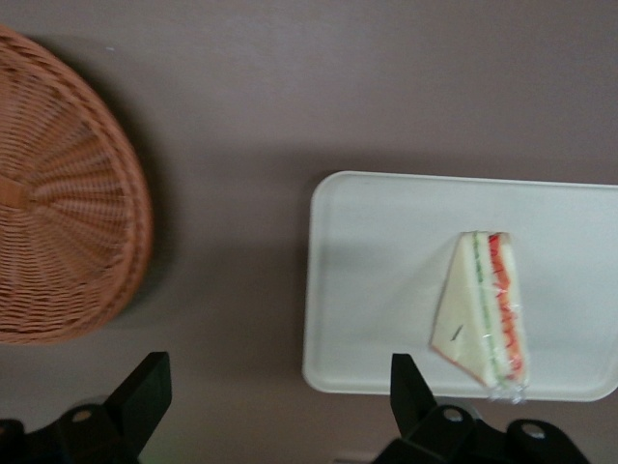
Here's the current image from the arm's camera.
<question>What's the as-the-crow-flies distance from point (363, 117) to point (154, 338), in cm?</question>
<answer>33.6 cm.</answer>
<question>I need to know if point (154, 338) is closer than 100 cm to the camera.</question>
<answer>Yes.</answer>
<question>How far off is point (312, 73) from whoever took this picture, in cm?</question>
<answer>33.1 cm.</answer>
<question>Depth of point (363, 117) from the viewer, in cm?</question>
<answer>34.4 cm.</answer>
